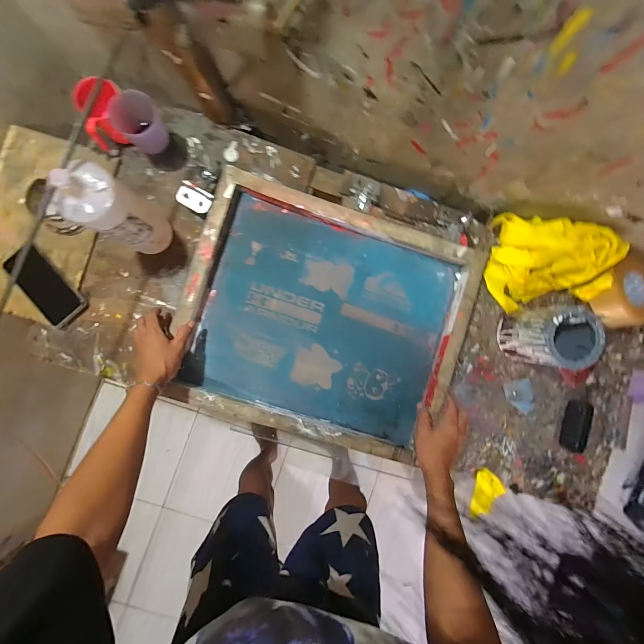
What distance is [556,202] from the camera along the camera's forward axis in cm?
55.6

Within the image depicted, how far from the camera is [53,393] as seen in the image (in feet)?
3.099

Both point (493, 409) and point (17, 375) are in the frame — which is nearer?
point (493, 409)

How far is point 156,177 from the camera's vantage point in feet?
2.001

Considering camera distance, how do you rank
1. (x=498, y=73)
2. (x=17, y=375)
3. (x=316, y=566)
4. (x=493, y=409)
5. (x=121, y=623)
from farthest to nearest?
(x=121, y=623), (x=17, y=375), (x=493, y=409), (x=316, y=566), (x=498, y=73)

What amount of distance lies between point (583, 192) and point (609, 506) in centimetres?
141.9

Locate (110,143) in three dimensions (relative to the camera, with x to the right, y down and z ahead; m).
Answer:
(-0.409, -0.346, 0.591)

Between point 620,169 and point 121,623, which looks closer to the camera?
point 620,169

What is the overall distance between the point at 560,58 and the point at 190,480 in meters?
1.478

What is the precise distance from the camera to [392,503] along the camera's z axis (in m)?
1.205

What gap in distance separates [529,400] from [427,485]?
1.079ft

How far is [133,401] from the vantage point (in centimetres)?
43.1

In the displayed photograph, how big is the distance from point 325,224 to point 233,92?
29.0 centimetres

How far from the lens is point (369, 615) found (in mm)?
533

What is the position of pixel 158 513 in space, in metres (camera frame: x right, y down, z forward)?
(-0.621, 0.724, 1.158)

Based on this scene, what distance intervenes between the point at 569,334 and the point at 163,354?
731 mm

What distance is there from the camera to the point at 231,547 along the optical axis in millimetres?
599

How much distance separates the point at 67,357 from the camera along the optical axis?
0.596 m

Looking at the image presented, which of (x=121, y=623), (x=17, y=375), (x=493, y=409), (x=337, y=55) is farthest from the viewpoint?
(x=121, y=623)

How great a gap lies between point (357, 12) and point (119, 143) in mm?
488

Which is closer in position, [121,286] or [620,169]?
[620,169]

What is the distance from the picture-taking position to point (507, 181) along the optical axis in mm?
569

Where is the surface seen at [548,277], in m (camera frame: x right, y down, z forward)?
(0.462, -0.091, 0.624)
